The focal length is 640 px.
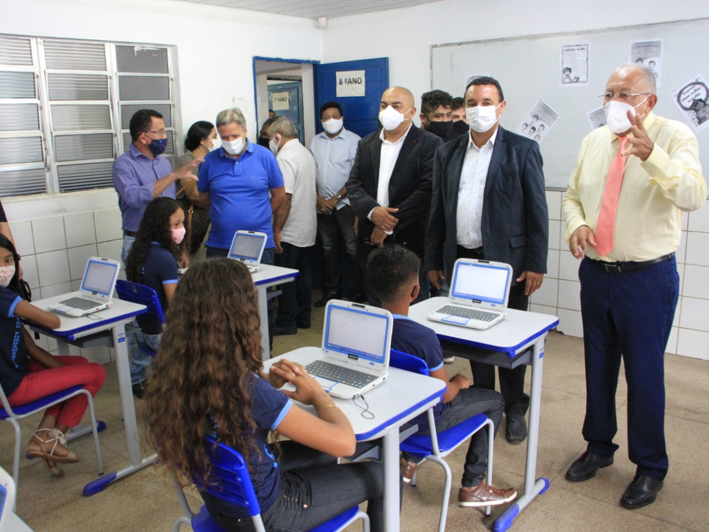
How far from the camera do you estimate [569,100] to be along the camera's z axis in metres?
4.35

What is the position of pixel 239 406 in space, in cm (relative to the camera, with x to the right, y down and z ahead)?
(-28, 35, 157)

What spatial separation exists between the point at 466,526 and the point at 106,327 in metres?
1.75

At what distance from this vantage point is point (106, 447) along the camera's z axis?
3.25 metres

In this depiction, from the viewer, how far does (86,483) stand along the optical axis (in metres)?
2.92

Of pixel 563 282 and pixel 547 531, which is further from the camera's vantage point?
pixel 563 282

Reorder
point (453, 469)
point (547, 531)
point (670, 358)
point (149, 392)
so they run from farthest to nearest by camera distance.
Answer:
point (670, 358) → point (453, 469) → point (547, 531) → point (149, 392)

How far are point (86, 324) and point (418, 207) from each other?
6.05 ft

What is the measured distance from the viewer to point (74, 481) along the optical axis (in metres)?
2.95

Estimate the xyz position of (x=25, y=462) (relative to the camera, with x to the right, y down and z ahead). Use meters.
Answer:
(-1.62, 0.97, 3.12)

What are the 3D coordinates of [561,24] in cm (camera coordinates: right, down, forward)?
(139, -162, 434)

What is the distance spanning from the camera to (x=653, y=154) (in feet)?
7.11

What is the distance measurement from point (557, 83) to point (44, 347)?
3779mm

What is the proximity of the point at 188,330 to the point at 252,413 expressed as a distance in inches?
10.2

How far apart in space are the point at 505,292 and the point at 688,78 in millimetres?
2266

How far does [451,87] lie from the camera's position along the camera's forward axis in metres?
4.92

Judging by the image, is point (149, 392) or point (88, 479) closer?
point (149, 392)

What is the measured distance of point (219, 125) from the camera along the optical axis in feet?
13.3

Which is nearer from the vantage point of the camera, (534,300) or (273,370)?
(273,370)

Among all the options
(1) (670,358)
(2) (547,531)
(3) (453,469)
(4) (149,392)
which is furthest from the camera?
(1) (670,358)

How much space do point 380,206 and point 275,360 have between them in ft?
5.77

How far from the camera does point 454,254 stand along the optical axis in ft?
10.4

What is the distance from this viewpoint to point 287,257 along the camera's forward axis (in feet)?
16.4
